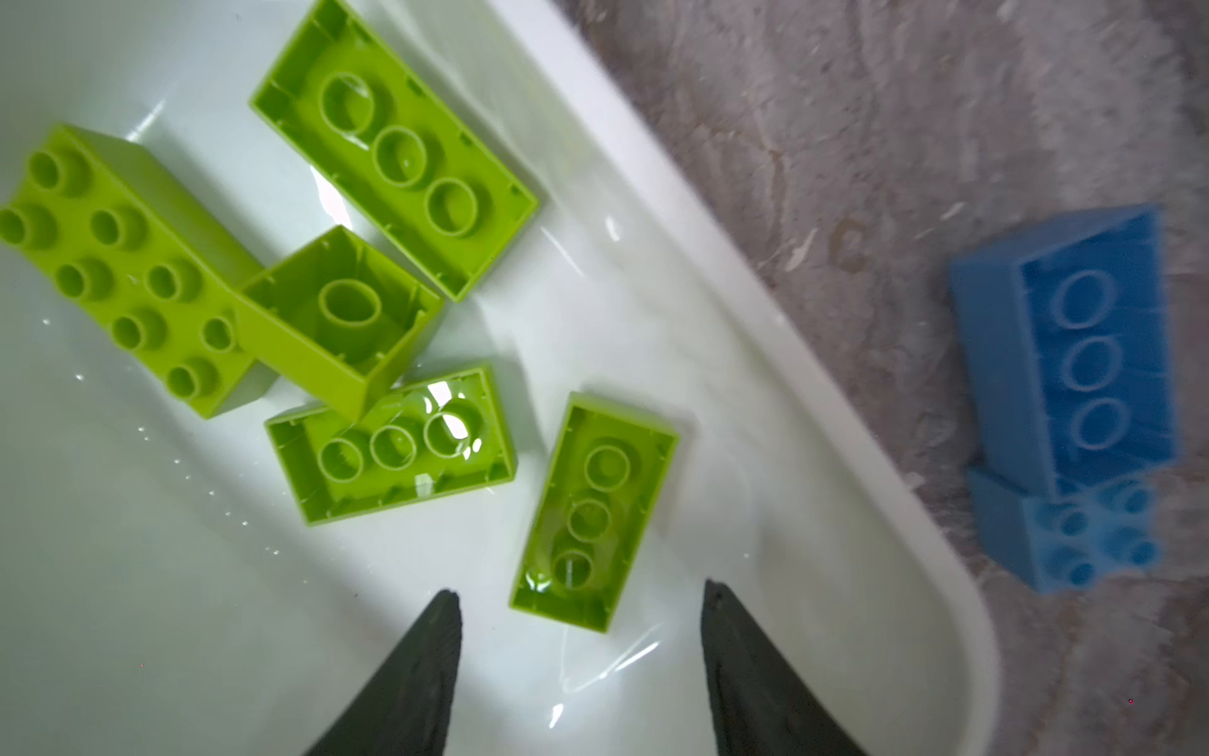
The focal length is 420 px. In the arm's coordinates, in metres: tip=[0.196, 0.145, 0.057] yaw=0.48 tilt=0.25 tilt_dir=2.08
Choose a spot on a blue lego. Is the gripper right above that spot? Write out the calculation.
Blue lego: at (1060, 300)
Spot straight below the gripper: (572, 526)
Gap right in the picture ≈ 0.117 m
Gap up in the picture ≈ 0.063 m
Picture right, in the arm's axes = (cos(yaw), sin(yaw)) = (cos(0.48), sin(0.48)) = (0.887, 0.462)
Picture up, in the arm's axes = (-sin(yaw), cos(yaw)) = (-0.462, 0.887)
Move = gap right * picture right + gap up * picture up = 0.117 * (0.887, 0.462) + 0.063 * (-0.462, 0.887) = (0.075, 0.110) m
Goal = tip + move = (0.196, 0.145) + (0.075, 0.110) = (0.271, 0.255) m
Distance to move = sqrt(0.075^2 + 0.110^2) = 0.133 m
Lined up (within 0.02 m)? 0.133 >= 0.02, so no
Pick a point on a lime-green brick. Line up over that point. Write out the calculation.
Lime-green brick: at (614, 450)
Spot straight below the gripper: (572, 526)
Gap right in the picture ≈ 0.012 m
Gap up in the picture ≈ 0.022 m
Picture right, in the arm's axes = (cos(yaw), sin(yaw)) = (cos(0.48), sin(0.48)) = (0.887, 0.462)
Picture up, in the arm's axes = (-sin(yaw), cos(yaw)) = (-0.462, 0.887)
Move = gap right * picture right + gap up * picture up = 0.012 * (0.887, 0.462) + 0.022 * (-0.462, 0.887) = (0.000, 0.025) m
Goal = tip + move = (0.196, 0.145) + (0.000, 0.025) = (0.196, 0.170) m
Distance to move = sqrt(0.000^2 + 0.025^2) = 0.025 m
Lined up already (within 0.02 m)? 0.025 >= 0.02, so no
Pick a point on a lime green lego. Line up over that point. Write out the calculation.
Lime green lego: at (342, 98)
Spot straight below the gripper: (572, 526)
Gap right in the picture ≈ -0.056 m
Gap up in the picture ≈ 0.109 m
Picture right, in the arm's axes = (cos(yaw), sin(yaw)) = (cos(0.48), sin(0.48)) = (0.887, 0.462)
Picture up, in the arm's axes = (-sin(yaw), cos(yaw)) = (-0.462, 0.887)
Move = gap right * picture right + gap up * picture up = -0.056 * (0.887, 0.462) + 0.109 * (-0.462, 0.887) = (-0.100, 0.071) m
Goal = tip + move = (0.196, 0.145) + (-0.100, 0.071) = (0.096, 0.216) m
Distance to move = sqrt((-0.100)^2 + 0.071^2) = 0.123 m
Lined up already (within 0.02 m)? 0.123 >= 0.02, so no
